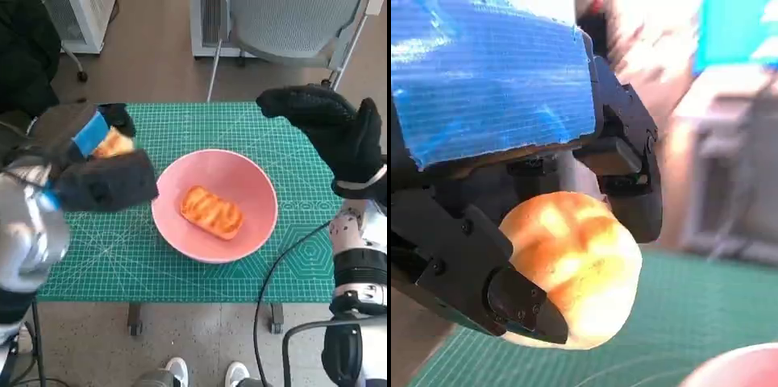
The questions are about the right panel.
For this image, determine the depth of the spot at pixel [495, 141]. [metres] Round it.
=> About 0.06 m from the camera.
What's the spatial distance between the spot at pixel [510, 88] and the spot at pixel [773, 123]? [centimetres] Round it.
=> Roughly 95 cm in a straight line.
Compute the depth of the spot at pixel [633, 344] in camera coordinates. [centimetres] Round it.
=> The spot at pixel [633, 344] sits about 30 cm away.
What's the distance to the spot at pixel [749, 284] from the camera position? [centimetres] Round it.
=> I'd estimate 36 cm.
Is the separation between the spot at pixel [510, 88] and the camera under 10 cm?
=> yes
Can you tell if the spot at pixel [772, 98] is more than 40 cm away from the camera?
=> yes
